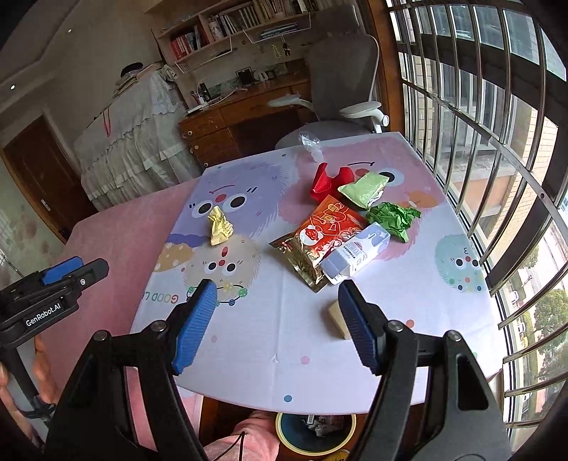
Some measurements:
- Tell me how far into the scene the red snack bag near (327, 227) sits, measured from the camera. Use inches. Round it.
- approximately 15 in
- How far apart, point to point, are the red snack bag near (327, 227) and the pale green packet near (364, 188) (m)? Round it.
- approximately 0.12 m
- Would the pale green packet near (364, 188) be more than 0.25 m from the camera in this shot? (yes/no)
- yes
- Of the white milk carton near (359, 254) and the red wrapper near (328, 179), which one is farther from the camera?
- the red wrapper
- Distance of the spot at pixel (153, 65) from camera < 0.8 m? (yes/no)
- no
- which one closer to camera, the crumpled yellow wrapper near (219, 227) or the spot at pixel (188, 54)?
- the crumpled yellow wrapper near (219, 227)
